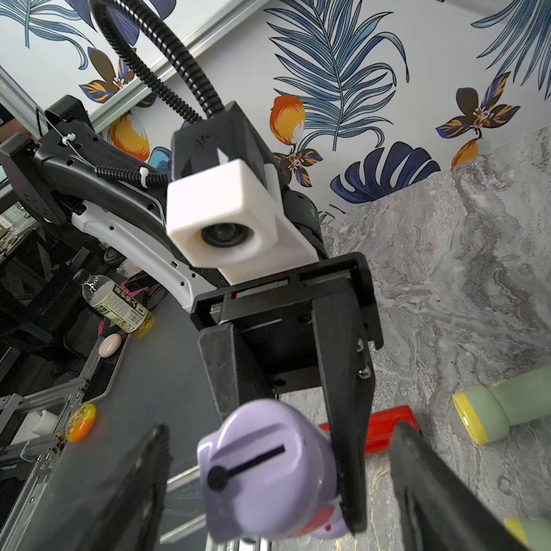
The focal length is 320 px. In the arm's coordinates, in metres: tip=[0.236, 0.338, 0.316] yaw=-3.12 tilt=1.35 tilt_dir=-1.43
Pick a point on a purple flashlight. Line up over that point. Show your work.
Purple flashlight: pixel (267, 474)
Going straight down, the gripper lands at: (284, 444)
Gap right in the picture ≈ -0.006 m
Gap up in the picture ≈ -0.006 m
Picture right, in the arm's axes = (cos(yaw), sin(yaw)) = (cos(-3.12), sin(-3.12)) = (-1.000, -0.022)
Picture up, in the arm's axes = (-sin(yaw), cos(yaw)) = (0.022, -1.000)
Move = gap right × picture right + gap up × picture up = -0.006 × (-1.000, -0.022) + (-0.006) × (0.022, -1.000) = (0.006, 0.006) m
New position = tip + move = (0.236, 0.338) + (0.006, 0.006) = (0.242, 0.344) m
Distance to move = √(0.006² + 0.006²) = 0.008 m
Lined up before the move (within 0.02 m)? 0.008 < 0.02, so yes
